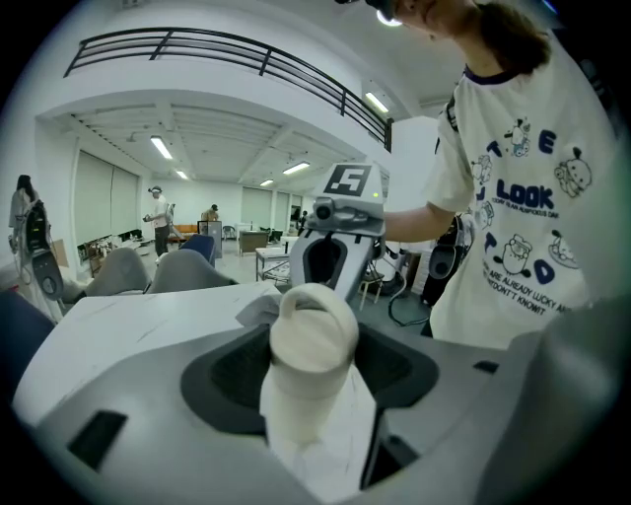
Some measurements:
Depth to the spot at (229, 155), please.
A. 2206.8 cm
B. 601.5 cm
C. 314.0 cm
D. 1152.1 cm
C. 314.0 cm
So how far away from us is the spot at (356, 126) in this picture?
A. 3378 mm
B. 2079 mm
B. 2079 mm
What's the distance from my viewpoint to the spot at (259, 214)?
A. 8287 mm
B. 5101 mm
B. 5101 mm
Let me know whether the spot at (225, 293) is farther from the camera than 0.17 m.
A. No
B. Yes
B. Yes
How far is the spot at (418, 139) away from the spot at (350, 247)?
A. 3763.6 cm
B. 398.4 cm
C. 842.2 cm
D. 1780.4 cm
B. 398.4 cm
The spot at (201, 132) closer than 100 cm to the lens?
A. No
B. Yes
A. No
